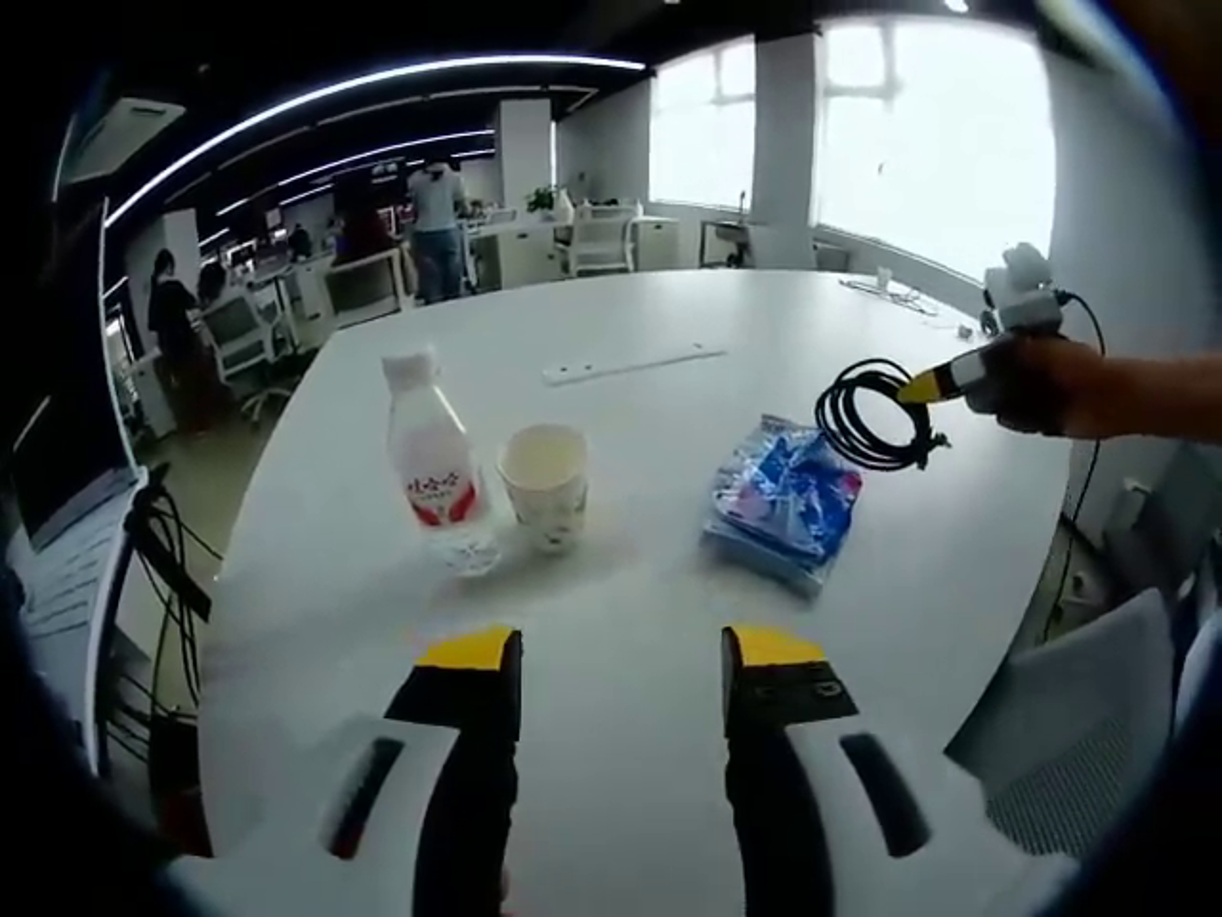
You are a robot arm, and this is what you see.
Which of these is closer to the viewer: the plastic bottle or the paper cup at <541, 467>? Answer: plastic bottle
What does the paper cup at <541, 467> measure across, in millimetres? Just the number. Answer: 54
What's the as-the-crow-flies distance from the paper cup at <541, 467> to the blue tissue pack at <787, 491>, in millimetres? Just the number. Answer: 198
